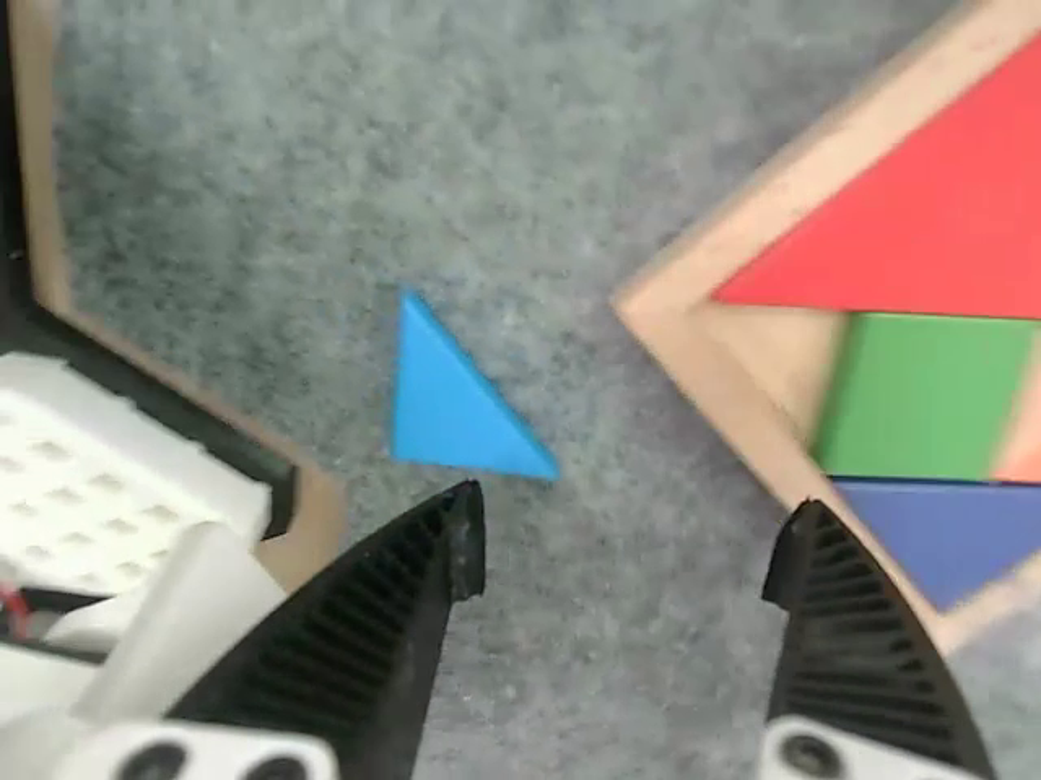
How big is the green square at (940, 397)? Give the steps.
True size ~ 3.7 cm
Endpoints: (830, 393), (1014, 401)
Size in pixels = sqrt((1014 - 830)**2 + (401 - 393)**2) = 184 px
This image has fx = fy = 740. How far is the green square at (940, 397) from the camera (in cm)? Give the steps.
Depth = focal length * true size / size in pixels = 740 * 3.7 / 184 = 14.9 cm
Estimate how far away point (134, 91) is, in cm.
13.4
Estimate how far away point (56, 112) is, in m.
0.136
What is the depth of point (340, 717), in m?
0.081
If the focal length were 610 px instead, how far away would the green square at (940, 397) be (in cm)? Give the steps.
Depth = focal length * true size / size in pixels = 610 * 3.7 / 184 = 12.3 cm
